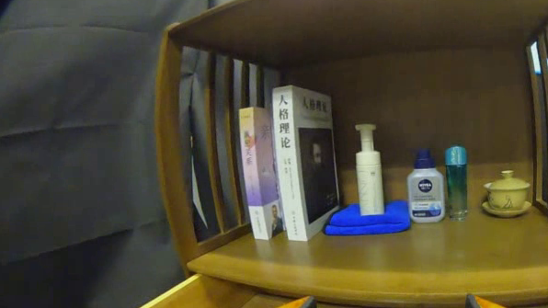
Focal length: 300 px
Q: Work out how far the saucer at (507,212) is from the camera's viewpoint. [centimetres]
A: 37.2 centimetres
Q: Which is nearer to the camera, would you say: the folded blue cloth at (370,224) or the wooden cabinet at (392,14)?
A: the wooden cabinet
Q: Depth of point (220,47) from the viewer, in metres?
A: 0.501 metres
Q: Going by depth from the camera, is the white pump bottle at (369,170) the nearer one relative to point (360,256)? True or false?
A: false
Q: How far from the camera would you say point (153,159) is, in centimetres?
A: 94.2 centimetres
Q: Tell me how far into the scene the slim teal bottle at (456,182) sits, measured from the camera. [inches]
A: 16.8 inches
